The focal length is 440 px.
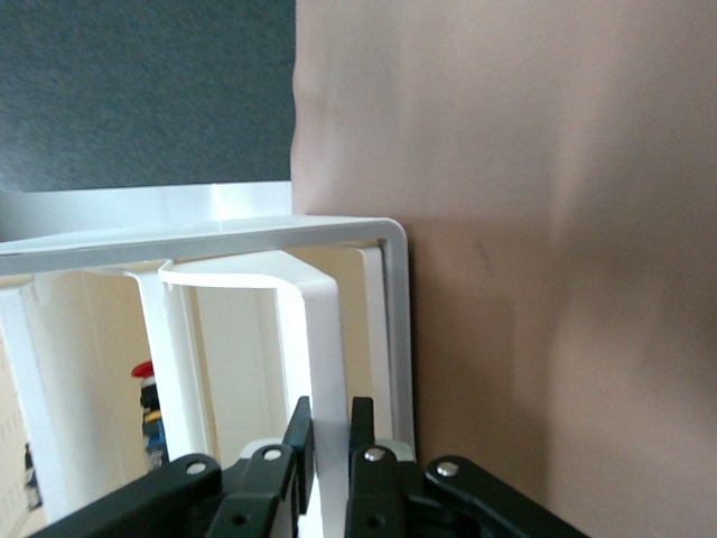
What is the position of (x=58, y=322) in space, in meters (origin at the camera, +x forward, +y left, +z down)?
(0.263, 0.185, 0.030)

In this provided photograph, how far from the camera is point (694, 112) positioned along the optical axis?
0.110 meters

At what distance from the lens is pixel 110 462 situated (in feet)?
1.077

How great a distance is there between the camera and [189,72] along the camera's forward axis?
2372mm

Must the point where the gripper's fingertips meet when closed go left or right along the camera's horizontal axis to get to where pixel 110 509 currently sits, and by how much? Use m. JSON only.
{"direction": "left", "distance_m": 0.045}

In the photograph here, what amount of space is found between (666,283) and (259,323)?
22.8 centimetres

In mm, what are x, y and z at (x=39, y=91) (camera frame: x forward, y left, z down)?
(2160, 1616, -915)

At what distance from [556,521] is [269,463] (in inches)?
2.74

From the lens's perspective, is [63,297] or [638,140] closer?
[638,140]

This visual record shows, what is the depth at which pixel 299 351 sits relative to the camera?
0.503 ft

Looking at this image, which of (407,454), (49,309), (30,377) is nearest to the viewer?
(407,454)

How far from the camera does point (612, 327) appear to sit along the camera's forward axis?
14.0 centimetres

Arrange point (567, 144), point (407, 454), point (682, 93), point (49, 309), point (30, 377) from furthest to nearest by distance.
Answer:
point (49, 309)
point (30, 377)
point (407, 454)
point (567, 144)
point (682, 93)

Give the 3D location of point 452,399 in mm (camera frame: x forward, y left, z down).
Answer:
(250, -52, 73)

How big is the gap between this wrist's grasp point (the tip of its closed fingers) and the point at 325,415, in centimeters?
2.7

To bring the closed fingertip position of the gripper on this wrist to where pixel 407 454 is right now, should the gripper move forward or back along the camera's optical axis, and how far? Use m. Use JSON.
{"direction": "forward", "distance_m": 0.042}

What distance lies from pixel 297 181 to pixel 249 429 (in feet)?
1.401

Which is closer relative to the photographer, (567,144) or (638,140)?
(638,140)

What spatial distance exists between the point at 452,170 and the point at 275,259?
0.334 ft

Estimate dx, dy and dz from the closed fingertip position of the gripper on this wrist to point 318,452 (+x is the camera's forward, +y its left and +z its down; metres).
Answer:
(-0.022, 0.004, -0.004)

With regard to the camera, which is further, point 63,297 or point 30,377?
point 63,297

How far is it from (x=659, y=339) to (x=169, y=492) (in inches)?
5.38

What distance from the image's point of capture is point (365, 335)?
0.979ft

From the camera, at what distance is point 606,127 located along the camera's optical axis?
134 millimetres

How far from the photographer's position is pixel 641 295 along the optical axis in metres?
0.129

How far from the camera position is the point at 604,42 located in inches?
5.21
